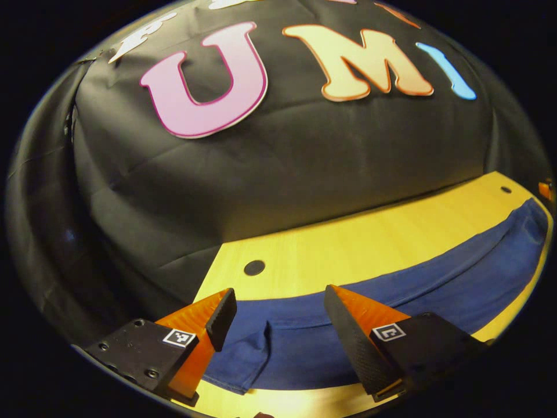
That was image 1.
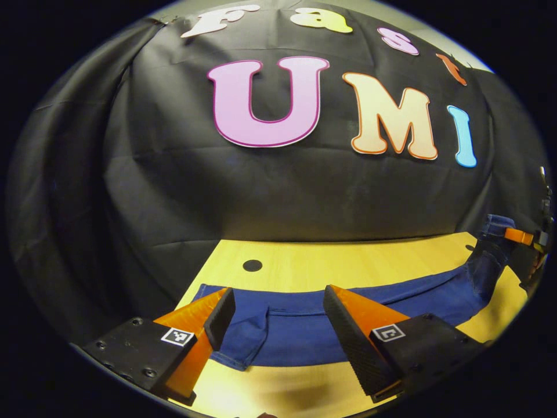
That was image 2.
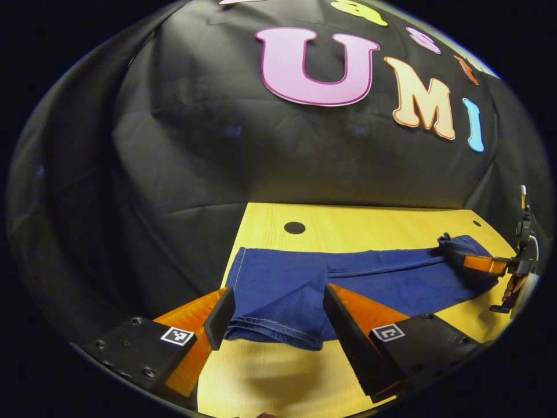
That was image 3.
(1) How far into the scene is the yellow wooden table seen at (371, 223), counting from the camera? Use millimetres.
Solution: approx. 501 millimetres
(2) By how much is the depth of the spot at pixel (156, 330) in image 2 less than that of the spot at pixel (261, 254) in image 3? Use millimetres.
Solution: 315 millimetres
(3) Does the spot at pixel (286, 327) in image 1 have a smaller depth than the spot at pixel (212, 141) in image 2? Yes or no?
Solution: yes
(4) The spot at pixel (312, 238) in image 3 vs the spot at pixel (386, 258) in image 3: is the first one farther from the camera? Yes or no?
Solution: yes
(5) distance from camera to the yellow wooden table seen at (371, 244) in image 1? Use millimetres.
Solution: approx. 371 millimetres
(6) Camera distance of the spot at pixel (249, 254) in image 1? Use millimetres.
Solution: approx. 487 millimetres
